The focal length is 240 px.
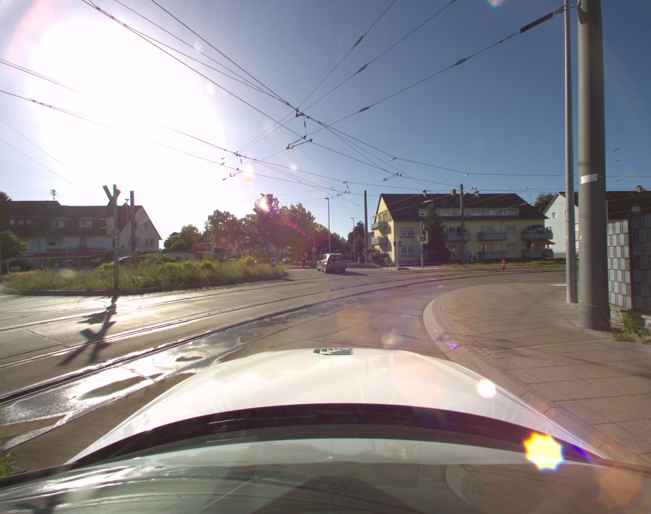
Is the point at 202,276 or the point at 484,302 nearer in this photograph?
the point at 484,302

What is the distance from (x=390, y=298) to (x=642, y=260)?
5548mm

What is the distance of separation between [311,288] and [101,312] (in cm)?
693

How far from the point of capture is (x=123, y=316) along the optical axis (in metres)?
6.29

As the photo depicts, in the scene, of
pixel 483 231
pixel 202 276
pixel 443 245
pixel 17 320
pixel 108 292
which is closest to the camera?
pixel 17 320

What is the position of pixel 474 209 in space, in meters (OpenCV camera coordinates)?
(22.40, -7.09, 37.68)

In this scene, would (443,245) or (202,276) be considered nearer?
(202,276)

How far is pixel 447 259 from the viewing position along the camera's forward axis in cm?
3231

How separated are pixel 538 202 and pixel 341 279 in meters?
71.8

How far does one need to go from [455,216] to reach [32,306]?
4145cm

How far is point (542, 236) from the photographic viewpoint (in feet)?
120

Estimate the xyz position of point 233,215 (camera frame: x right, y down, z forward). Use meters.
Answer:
(-19.88, -8.09, 50.39)

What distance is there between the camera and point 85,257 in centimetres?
3260

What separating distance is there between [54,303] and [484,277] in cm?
1916

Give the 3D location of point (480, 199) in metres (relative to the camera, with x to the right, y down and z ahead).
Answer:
(25.61, -9.51, 41.53)

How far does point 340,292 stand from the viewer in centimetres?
971

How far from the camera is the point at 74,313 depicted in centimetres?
681

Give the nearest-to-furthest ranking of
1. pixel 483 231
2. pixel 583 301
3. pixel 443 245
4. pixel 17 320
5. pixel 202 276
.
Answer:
pixel 583 301 → pixel 17 320 → pixel 202 276 → pixel 443 245 → pixel 483 231

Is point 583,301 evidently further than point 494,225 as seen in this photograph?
No

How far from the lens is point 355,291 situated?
9.97 m

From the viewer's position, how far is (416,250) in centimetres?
3650

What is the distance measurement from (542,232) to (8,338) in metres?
49.9

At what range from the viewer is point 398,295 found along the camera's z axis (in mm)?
8991
